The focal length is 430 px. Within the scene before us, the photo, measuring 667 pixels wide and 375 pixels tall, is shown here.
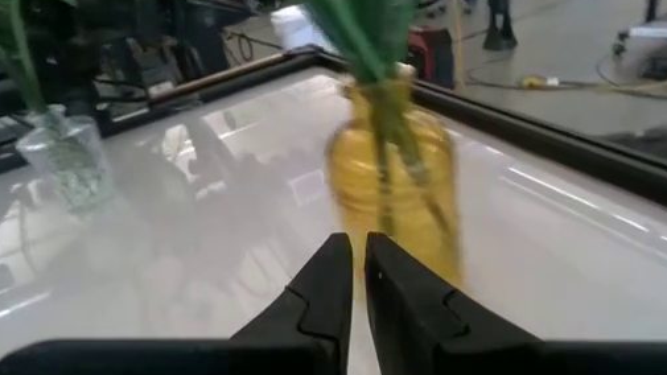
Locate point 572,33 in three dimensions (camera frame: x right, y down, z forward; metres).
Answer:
(1.737, -1.121, 3.123)

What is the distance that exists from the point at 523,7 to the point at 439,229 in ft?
14.326

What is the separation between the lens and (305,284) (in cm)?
7.5

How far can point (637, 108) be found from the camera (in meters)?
2.167

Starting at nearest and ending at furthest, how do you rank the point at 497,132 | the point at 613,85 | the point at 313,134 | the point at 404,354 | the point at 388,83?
the point at 404,354 → the point at 388,83 → the point at 497,132 → the point at 313,134 → the point at 613,85

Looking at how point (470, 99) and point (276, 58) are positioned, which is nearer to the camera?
point (470, 99)

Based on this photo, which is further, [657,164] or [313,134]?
[313,134]

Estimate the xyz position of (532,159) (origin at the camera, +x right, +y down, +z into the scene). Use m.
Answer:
(0.161, -0.023, 0.350)

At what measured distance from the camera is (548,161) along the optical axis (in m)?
0.342

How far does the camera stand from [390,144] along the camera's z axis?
0.197 metres

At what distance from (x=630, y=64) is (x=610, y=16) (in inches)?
35.90

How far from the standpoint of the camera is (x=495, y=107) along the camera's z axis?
407mm

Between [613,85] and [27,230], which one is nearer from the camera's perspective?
[27,230]

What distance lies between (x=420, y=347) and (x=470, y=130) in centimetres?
37.5

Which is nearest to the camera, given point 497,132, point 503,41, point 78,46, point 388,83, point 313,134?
point 388,83

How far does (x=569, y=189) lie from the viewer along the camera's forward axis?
1.014 ft

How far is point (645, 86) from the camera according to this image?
231.0 centimetres

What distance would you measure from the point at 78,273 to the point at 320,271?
332 mm

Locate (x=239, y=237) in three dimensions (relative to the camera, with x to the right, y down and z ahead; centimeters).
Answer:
(-7.5, 3.9, 33.8)

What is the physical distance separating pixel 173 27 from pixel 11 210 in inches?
10.93

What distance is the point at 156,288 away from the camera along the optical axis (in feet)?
0.992

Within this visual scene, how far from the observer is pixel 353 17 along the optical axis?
162mm

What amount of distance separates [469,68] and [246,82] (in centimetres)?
262.4
